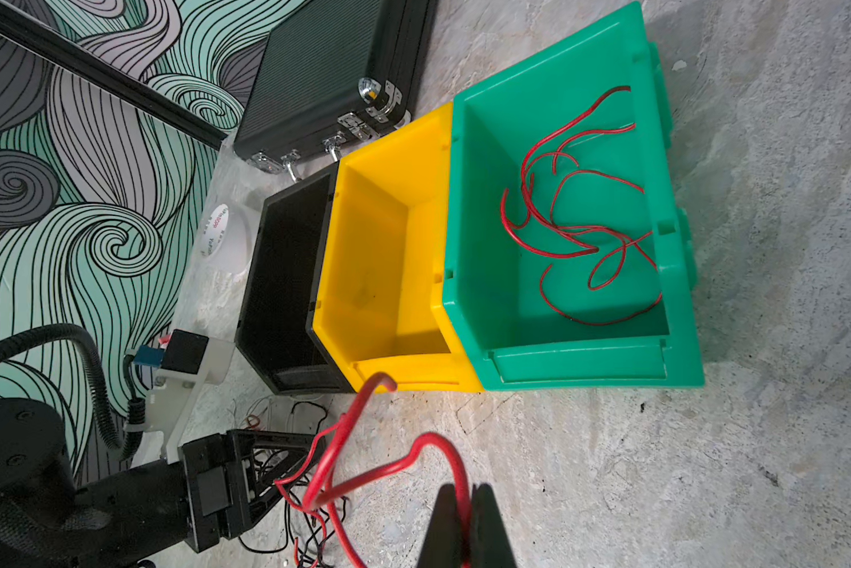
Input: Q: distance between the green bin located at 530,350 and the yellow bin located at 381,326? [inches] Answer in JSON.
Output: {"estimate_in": 6.1}
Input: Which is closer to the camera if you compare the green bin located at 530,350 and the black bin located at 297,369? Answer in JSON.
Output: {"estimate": "green bin"}
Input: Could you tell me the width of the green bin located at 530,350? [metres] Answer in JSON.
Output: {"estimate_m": 0.118}
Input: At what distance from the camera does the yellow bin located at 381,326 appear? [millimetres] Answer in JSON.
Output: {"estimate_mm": 327}
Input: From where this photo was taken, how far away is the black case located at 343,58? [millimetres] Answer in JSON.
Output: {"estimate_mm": 414}
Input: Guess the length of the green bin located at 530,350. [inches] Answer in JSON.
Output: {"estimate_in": 7.1}
